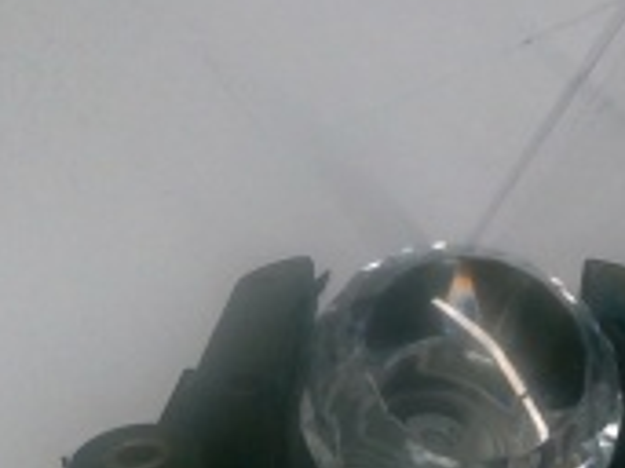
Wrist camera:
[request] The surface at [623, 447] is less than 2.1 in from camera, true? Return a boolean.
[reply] False
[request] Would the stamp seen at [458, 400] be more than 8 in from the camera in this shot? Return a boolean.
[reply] False
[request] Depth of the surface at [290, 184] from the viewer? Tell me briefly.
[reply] The surface at [290, 184] sits about 7.7 in away.
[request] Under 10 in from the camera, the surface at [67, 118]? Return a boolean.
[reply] True
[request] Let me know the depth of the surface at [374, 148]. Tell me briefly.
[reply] The camera is 8.0 in from the surface at [374, 148].
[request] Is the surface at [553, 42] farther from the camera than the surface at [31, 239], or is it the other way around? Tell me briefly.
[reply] The surface at [553, 42] lies farther out.
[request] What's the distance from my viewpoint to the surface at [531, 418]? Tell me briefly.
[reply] About 3.3 in from the camera.
